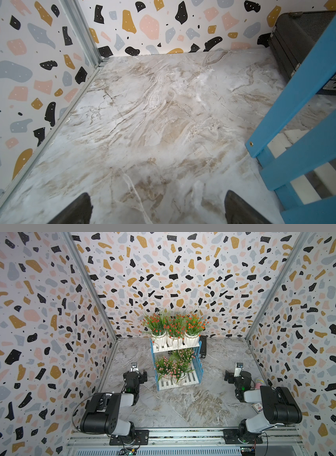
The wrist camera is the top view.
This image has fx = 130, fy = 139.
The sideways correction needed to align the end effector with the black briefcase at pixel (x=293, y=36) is 252 mm to the right.
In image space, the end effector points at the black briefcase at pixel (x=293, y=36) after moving up.
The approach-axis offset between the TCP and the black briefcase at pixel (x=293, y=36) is 222 mm.
